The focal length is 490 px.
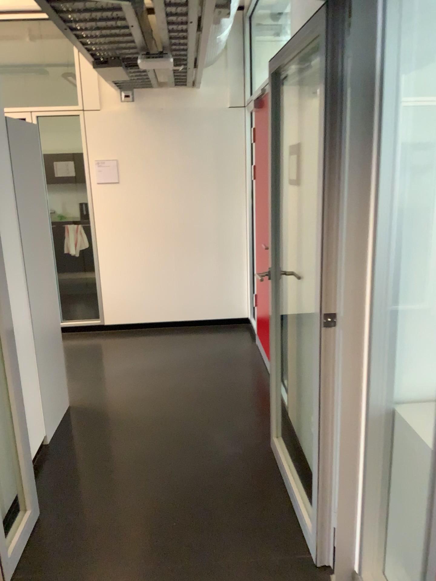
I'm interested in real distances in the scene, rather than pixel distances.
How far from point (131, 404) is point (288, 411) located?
1.17m

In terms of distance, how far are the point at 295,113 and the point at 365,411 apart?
143 centimetres

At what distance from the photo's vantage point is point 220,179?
15.6 ft

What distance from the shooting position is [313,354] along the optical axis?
2414 millimetres

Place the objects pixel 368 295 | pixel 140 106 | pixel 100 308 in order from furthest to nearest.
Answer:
pixel 100 308
pixel 140 106
pixel 368 295

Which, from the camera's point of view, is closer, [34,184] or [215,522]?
[215,522]

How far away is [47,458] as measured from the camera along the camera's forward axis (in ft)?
9.06

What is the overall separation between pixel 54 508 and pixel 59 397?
910 millimetres

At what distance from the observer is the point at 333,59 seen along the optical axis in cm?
158

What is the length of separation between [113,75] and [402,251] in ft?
8.74

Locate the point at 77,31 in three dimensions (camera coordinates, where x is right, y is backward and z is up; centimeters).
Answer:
(-73, -252, 131)

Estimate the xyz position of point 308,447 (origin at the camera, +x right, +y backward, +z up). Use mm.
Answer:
(463, -2447, -822)

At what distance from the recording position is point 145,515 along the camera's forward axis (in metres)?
2.30

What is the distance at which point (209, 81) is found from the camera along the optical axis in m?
4.51

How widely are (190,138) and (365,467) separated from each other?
3.62 m

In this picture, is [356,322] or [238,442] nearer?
[356,322]

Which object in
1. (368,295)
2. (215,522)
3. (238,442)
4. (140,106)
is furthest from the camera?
(140,106)

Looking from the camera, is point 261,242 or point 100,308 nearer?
point 261,242

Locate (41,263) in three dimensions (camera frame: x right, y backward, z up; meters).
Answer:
(-1.04, -2.87, 0.12)

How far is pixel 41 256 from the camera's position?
2.85 meters

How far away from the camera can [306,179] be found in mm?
2348

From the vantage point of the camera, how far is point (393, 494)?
166 centimetres

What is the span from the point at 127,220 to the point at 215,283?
42.8 inches
